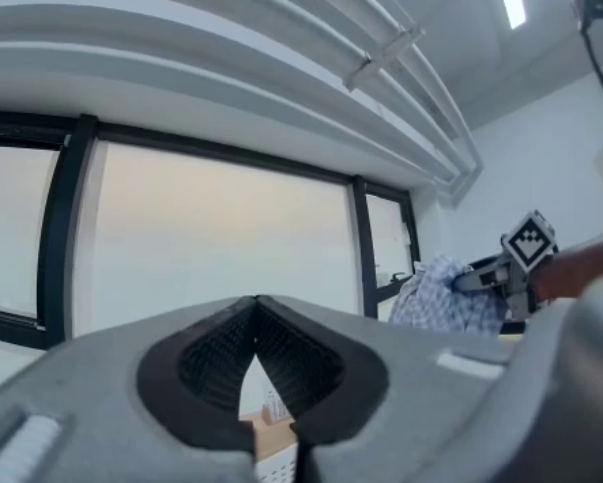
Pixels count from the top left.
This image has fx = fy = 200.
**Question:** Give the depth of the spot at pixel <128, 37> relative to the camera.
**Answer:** approx. 13.0 inches

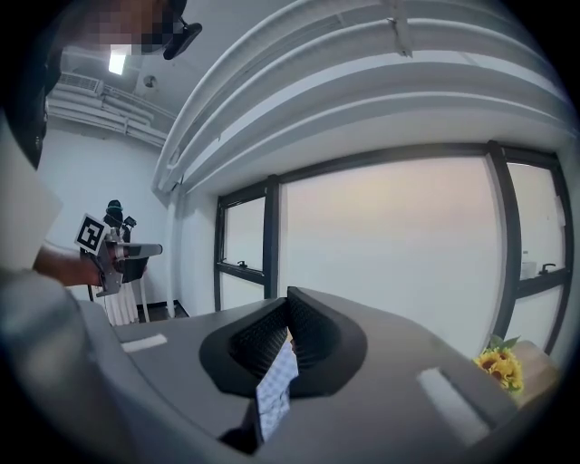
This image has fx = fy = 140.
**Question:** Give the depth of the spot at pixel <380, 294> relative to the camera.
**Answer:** approx. 26.6 inches

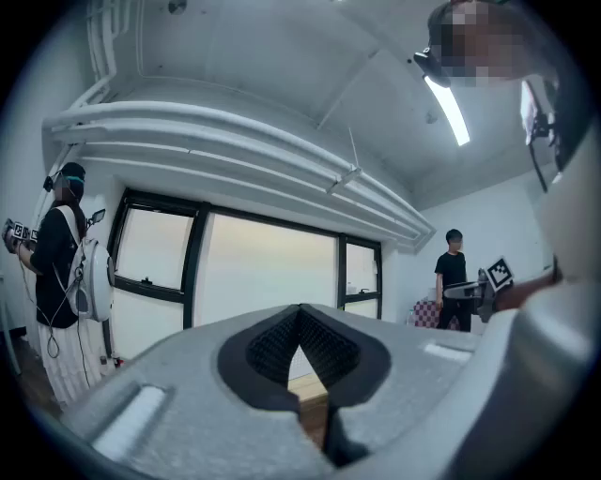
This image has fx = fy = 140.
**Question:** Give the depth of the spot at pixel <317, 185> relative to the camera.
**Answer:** approx. 47.3 inches

